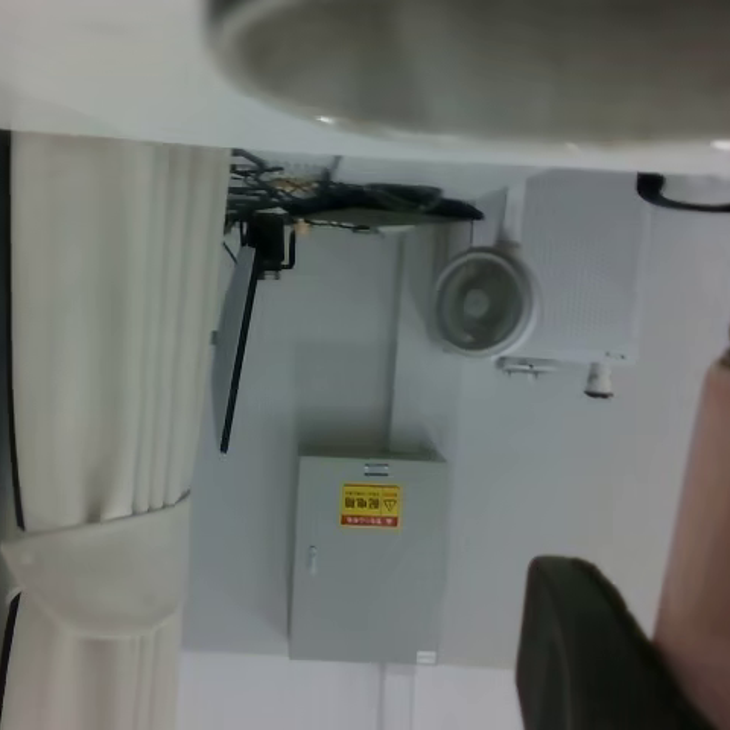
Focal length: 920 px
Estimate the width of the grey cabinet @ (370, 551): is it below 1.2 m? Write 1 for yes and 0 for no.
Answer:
1
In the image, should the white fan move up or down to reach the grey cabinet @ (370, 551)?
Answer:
down
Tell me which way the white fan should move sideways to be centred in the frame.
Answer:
left
